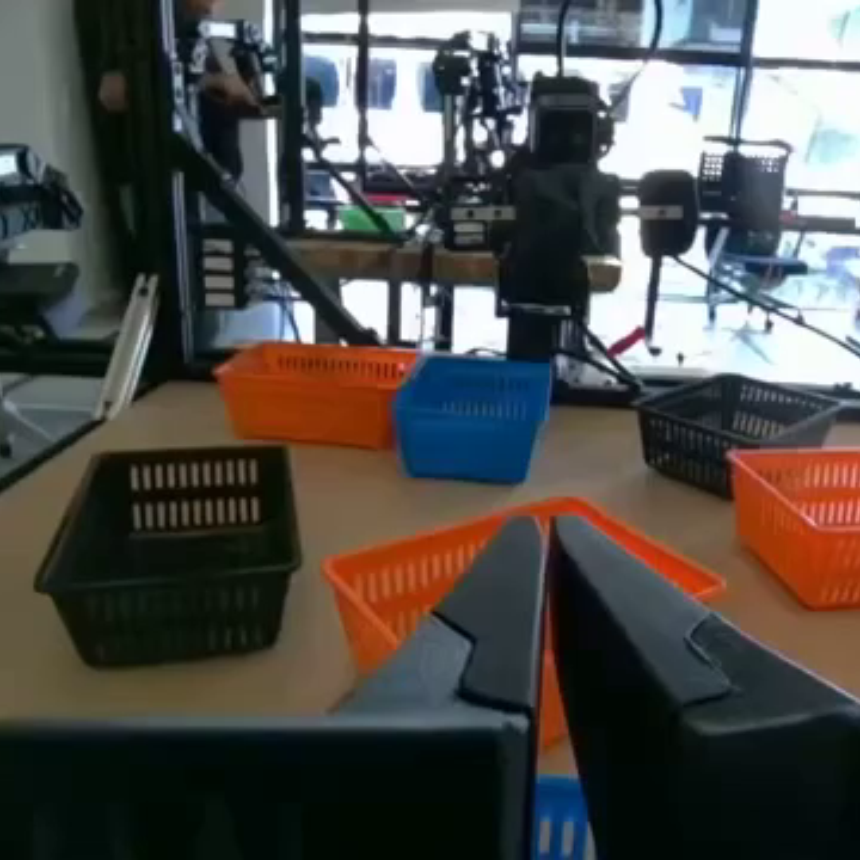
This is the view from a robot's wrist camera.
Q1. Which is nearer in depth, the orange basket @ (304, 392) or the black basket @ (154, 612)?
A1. the black basket

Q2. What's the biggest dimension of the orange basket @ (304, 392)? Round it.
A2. 0.14 metres

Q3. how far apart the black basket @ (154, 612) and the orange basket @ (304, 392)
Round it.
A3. 0.29 metres

